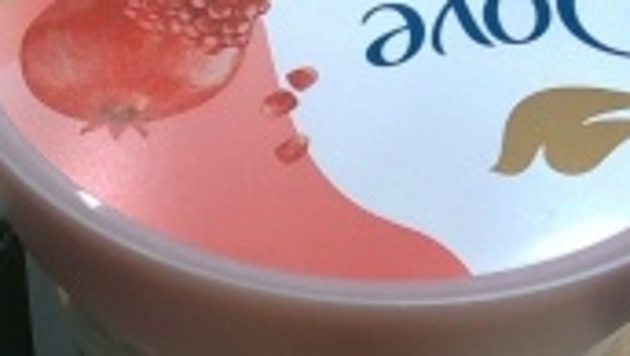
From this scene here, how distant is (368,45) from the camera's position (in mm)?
75

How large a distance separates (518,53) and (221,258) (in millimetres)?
34

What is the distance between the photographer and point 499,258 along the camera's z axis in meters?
0.061

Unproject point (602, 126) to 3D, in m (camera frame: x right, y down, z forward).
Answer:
(0.025, -0.004, 0.070)

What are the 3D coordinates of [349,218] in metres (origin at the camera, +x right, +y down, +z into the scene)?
(0.003, 0.003, 0.063)

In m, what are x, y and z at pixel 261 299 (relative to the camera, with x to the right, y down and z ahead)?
(-0.004, 0.009, 0.059)

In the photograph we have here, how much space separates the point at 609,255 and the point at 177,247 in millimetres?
33

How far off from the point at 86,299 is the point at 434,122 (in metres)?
0.036

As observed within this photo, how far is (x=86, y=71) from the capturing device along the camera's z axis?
7.2 cm

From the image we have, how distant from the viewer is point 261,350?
0.214 feet

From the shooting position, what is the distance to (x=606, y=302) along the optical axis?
6.7cm

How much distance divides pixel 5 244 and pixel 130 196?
0.028m

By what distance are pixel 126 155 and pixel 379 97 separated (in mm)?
22

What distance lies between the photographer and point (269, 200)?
0.065 meters

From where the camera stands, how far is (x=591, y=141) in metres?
0.069

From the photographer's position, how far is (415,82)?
0.072 m

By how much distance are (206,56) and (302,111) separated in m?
0.011

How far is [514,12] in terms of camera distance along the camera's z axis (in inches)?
3.06
